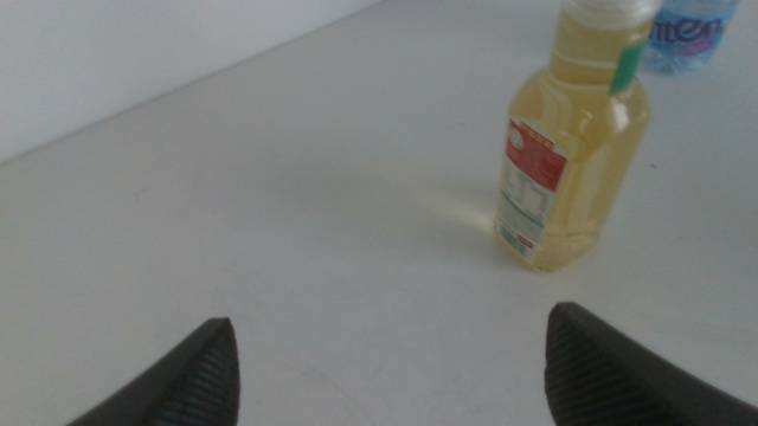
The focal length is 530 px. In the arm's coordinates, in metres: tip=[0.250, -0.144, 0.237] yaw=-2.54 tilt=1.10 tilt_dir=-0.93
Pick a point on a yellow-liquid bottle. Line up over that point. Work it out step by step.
Yellow-liquid bottle: pixel (570, 137)
Spot straight below the gripper: below the image
Offset right in the image ~ 0.085 m
Offset up in the image ~ 0.141 m
Image right, in the arm's axes = (cos(yaw), sin(yaw)) = (cos(-2.54), sin(-2.54)) = (-0.824, -0.566)
Image up, in the arm's axes = (-sin(yaw), cos(yaw)) = (0.566, -0.824)
Move = offset right * image right + offset up * image up = 0.085 * (-0.824, -0.566) + 0.141 * (0.566, -0.824) = (0.010, -0.164) m
Target = tip + move = (0.250, -0.144) + (0.010, -0.164) = (0.260, -0.308) m
Distance to move = sqrt(0.010**2 + (-0.164)**2) = 0.164 m
Lined up before the move (within 0.02 m)? 0.164 >= 0.02, so no
